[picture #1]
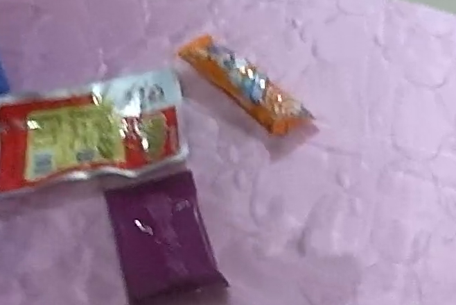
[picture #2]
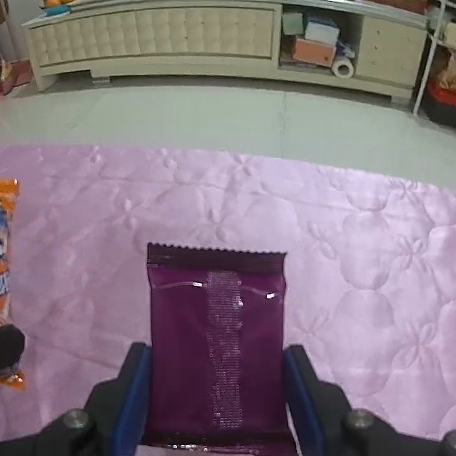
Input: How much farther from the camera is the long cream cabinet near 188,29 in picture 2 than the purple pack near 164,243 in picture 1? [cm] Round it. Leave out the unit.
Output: 91
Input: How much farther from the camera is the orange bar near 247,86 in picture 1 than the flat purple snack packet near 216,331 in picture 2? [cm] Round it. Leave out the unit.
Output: 14
